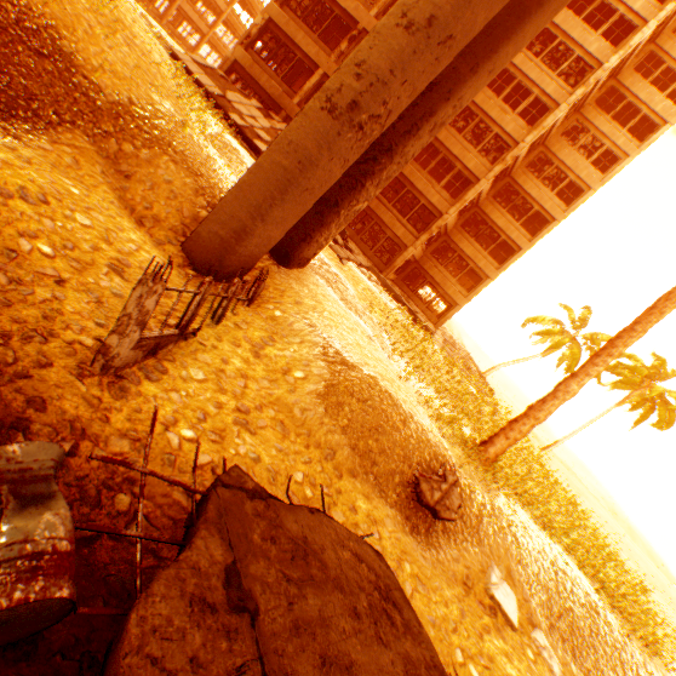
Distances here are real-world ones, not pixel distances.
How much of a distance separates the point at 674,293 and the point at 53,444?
40.5 feet

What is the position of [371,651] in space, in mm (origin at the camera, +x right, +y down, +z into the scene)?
(286, 2682, 3461)

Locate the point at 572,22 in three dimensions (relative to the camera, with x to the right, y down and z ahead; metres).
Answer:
(13.81, -18.63, 22.01)

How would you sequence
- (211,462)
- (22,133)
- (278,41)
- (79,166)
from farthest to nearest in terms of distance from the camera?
1. (278,41)
2. (79,166)
3. (22,133)
4. (211,462)

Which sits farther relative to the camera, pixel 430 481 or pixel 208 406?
pixel 430 481

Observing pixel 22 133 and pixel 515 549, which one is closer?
pixel 22 133

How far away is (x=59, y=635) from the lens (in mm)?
2524

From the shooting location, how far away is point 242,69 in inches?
882

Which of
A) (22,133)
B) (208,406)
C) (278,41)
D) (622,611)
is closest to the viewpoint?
(208,406)

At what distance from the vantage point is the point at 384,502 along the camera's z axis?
7279mm

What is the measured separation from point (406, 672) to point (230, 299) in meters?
6.17

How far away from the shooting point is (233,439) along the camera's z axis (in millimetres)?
5591

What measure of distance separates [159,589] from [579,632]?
1080cm

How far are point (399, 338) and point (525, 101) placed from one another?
1898 cm

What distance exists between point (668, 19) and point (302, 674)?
3669 centimetres

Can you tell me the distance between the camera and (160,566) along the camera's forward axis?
11.1ft

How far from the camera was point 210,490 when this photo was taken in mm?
3750

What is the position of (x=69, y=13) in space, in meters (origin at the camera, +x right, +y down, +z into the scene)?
(-5.96, -7.21, 8.28)

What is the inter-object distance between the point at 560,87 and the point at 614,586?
25.3 meters

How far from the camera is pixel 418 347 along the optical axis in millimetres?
16049

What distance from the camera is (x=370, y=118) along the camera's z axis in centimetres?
767

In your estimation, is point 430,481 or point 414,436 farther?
point 414,436

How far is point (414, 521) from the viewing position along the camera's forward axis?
758 centimetres
